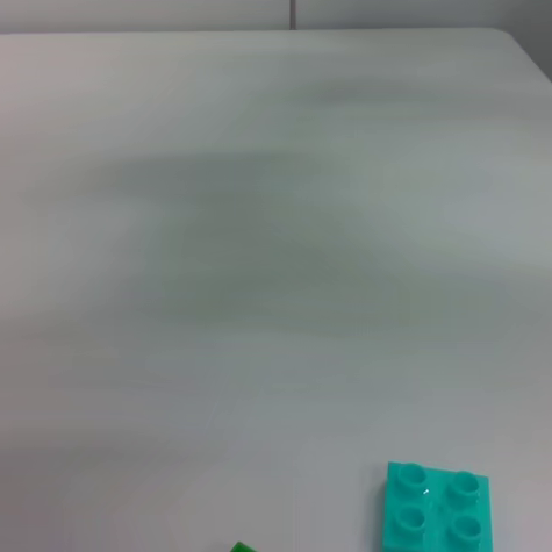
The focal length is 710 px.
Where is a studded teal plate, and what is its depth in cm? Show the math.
Pixel: (436, 506)
Opposite edges: (382, 506), (489, 506)
Span in pixels = 489 − 382 = 107 px
Physical span ≈ 3.2 cm
Depth = focal length × physical span ÷ span in pixels = 710 × 3.2 ÷ 107 = 21.2 cm
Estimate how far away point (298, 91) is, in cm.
54.0
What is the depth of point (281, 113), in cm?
50.5
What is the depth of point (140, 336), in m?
0.30
